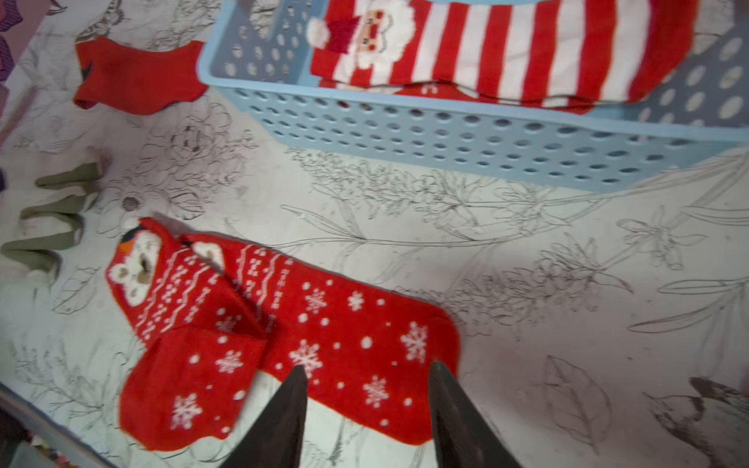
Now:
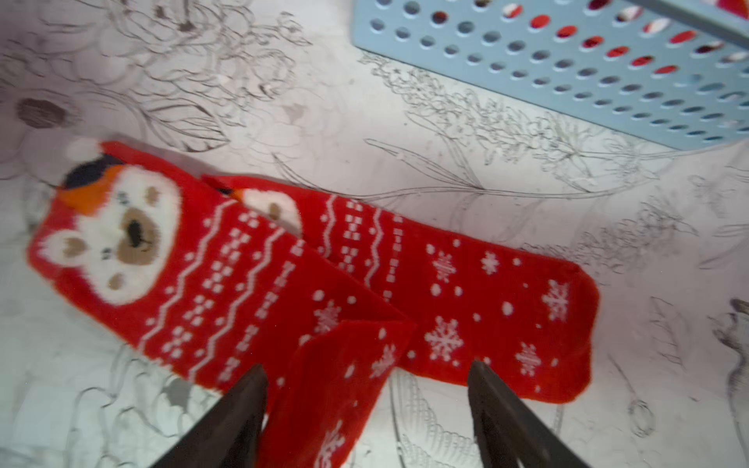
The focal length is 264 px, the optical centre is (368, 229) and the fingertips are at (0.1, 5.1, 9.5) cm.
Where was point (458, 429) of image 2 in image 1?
[317, 440]
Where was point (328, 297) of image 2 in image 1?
[227, 314]
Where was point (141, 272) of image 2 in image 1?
[143, 288]
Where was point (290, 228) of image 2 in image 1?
[216, 266]
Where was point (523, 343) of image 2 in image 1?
[375, 376]
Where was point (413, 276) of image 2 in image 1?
[289, 306]
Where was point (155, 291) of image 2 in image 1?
[145, 299]
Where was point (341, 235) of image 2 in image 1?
[247, 272]
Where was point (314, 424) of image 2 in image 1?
[165, 386]
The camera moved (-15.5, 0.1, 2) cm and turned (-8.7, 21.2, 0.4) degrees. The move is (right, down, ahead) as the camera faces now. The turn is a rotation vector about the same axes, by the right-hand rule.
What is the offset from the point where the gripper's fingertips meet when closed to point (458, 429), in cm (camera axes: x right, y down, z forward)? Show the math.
In image 1: (317, 440)
Lens distortion: small
Corrected for the turn = (317, 440) rotated by (8.7, -21.2, -0.4) degrees = (216, 406)
Disparity in x = 216 − 458 = -242 px
Pixels from centre = 216 − 368 = -152 px
Depth = (focal length × move right − pixels from centre × move ahead) / disparity = (264 × (-15.5) − (-152) × 2) / (-242) = (-4092 − (-304)) / (-242) = -3788 / (-242) = 15.7 cm
Right of the camera ≈ 5.4 cm
Down from the camera ≈ 11.1 cm
From the fingertips = (right, down, depth) − fingertips = (5.4, 11.1, 15.7) − (0.1, 5.1, 9.5) = (5.3, 6.0, 6.2) cm
If I closed now, would that point be between the fingertips? no
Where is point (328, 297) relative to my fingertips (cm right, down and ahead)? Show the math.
In image 1: (227, 314)
Lens distortion: small
Corrected for the turn = (227, 314) rotated by (8.7, -21.2, -0.4) degrees = (74, 294)
Disparity in x = 74 − 328 = -254 px
Pixels from centre = 74 − 368 = -294 px
Depth = (focal length × move right − pixels from centre × move ahead) / disparity = (264 × (-15.5) − (-294) × 2) / (-254) = (-4092 − (-588)) / (-254) = -3504 / (-254) = 13.8 cm
Right of the camera ≈ -2.1 cm
Down from the camera ≈ 3.3 cm
From the fingertips = (right, down, depth) − fingertips = (-2.1, 3.3, 13.8) − (0.1, 5.1, 9.5) = (-2.2, -1.8, 4.3) cm
If I closed now, would that point be between the fingertips? no
